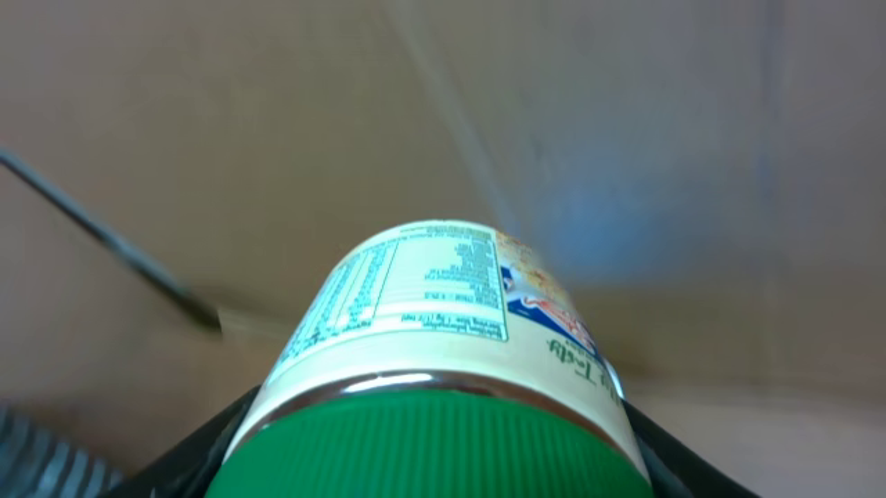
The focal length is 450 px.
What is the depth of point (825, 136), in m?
0.175
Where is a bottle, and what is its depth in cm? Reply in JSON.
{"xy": [438, 394], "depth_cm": 5.9}
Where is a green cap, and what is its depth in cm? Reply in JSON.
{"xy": [407, 443], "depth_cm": 5.4}
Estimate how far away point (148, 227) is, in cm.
58.1
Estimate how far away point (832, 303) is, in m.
0.234
